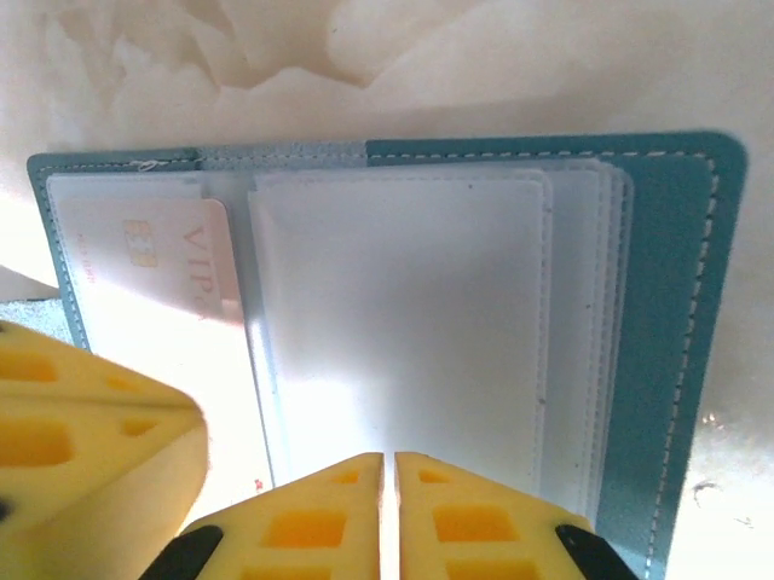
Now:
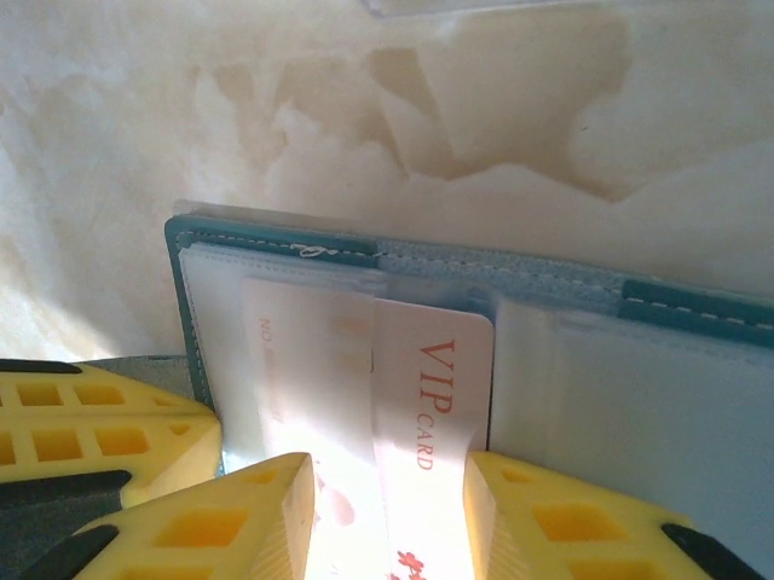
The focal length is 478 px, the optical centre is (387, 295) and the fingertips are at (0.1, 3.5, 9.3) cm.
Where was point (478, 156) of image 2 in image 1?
[267, 64]
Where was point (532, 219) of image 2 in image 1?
[311, 111]
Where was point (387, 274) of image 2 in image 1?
[201, 175]
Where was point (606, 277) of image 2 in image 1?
[358, 144]
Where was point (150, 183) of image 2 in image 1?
[17, 127]
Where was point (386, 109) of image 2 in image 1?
[195, 33]
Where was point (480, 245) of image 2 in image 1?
[278, 139]
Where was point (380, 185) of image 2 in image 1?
[200, 101]
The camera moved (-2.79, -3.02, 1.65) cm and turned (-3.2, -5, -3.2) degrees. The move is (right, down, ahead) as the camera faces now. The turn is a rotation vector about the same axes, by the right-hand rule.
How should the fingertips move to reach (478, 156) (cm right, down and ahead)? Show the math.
Match in image 1: (267, 64)
Lens distortion: small
Without the rotation = (267, 64) rotated by (3.2, 5, 3.2) degrees = (322, 29)
Disparity in x = 322 - 478 = -156 px
Pixels from centre = 322 - 387 = -65 px
Depth = (focal length · move right - pixels from centre · move ahead) / disparity = (478 · (-2.79) - (-65) · 1.65) / (-156) = (-1333.62 - (-107.25)) / (-156) = -1226.37 / (-156) = 7.9 cm
Right of the camera = (x - centre x) · depth / focal length = (478 - 387) · 7.9 / 478 = 1.5 cm
Down from the camera = (y - centre y) · depth / focal length = (156 - 295) · 7.9 / 478 = -2.3 cm
Offset = (right, down, depth) - fingertips = (1.5, -2.3, 7.9) - (0.1, 3.5, 9.3) = (1.4, -5.8, -1.4) cm
Between the fingers? no
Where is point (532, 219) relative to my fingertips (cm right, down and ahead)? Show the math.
Match in image 1: (311, 111)
Lens distortion: small
Without the rotation = (311, 111) rotated by (3.2, 5, 3.2) degrees = (363, 79)
Disparity in x = 363 - 532 = -169 px
Pixels from centre = 363 - 387 = -24 px
Depth = (focal length · move right - pixels from centre · move ahead) / disparity = (478 · (-2.79) - (-24) · 1.65) / (-169) = (-1333.62 - (-39.6)) / (-169) = -1294.02 / (-169) = 7.7 cm
Right of the camera = (x - centre x) · depth / focal length = (532 - 387) · 7.7 / 478 = 2.3 cm
Down from the camera = (y - centre y) · depth / focal length = (219 - 295) · 7.7 / 478 = -1.2 cm
Offset = (right, down, depth) - fingertips = (2.3, -1.2, 7.7) - (0.1, 3.5, 9.3) = (2.2, -4.7, -1.6) cm
Between the fingers? no
